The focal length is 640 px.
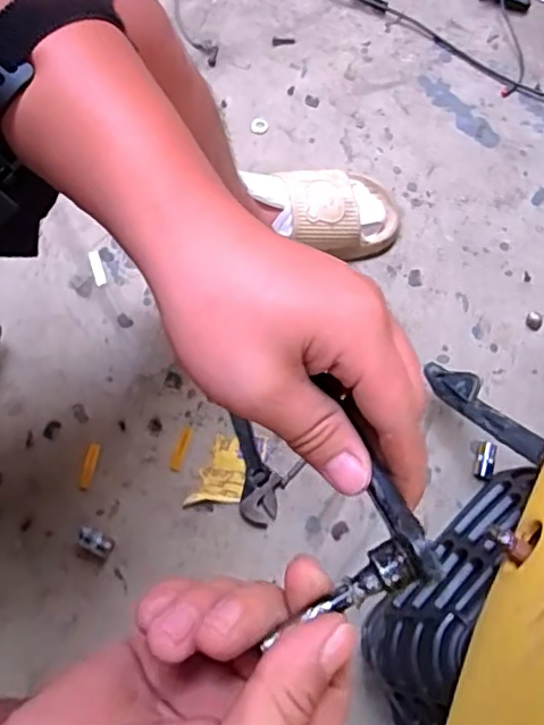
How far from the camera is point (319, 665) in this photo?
235mm

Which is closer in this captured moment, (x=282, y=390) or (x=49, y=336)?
(x=282, y=390)

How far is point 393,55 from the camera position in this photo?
89.4cm

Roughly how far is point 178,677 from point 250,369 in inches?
4.48

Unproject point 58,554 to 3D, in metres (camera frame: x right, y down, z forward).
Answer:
(-0.248, 0.210, 0.844)

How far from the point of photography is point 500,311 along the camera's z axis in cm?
83.0

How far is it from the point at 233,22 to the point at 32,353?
1.877 ft

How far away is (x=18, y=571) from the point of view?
842 mm

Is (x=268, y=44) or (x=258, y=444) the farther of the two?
(x=268, y=44)

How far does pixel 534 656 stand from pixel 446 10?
2.907 feet

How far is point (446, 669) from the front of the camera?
598 millimetres

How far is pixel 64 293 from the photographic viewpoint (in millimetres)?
869

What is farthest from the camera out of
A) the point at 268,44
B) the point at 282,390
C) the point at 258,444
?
the point at 268,44

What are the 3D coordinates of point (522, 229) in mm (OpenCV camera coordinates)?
(344, -184, 846)

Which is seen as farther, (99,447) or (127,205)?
(99,447)

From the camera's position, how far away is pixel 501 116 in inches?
34.34

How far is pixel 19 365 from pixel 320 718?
0.710 metres

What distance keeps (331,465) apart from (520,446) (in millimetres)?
472

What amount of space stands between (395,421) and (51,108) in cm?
18.4

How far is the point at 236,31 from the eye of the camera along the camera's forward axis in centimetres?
92.2

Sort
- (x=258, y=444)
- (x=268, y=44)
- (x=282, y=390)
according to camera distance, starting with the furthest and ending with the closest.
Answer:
(x=268, y=44)
(x=258, y=444)
(x=282, y=390)

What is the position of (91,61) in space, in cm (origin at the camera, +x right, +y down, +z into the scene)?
(-7.7, -12.8, 25.6)

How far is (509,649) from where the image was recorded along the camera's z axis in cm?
41.3
